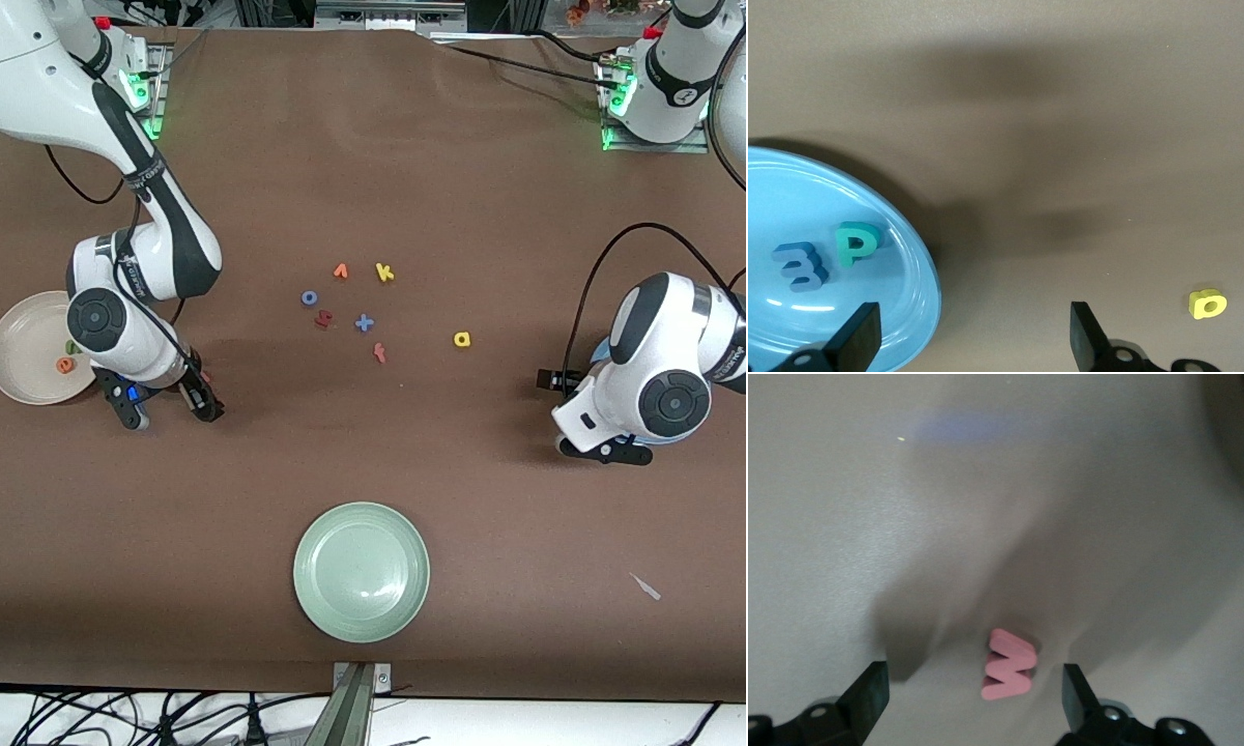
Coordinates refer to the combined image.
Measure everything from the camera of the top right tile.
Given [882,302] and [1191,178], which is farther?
[882,302]

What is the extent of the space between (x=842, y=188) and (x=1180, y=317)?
27.4 cm

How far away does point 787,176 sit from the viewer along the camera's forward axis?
0.617ft

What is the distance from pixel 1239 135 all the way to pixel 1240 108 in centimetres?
1.7

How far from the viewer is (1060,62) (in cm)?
17.1

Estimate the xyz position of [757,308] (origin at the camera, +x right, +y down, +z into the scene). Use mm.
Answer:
(-174, 90, 233)

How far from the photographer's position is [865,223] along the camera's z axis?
0.204 metres

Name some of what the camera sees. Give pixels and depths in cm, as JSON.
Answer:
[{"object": "blue plate", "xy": [908, 316], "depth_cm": 23.1}]

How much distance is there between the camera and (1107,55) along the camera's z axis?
6.69 inches

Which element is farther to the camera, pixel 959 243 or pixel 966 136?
pixel 959 243

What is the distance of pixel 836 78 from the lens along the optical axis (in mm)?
170

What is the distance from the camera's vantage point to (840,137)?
0.184 m

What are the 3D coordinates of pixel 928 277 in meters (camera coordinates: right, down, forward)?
(-0.043, 0.058, 0.203)

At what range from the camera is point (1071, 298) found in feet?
0.809

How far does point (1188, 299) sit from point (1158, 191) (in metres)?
0.108

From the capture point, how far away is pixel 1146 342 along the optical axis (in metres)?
0.272

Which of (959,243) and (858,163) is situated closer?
(858,163)

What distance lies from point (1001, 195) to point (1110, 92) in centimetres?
8.8
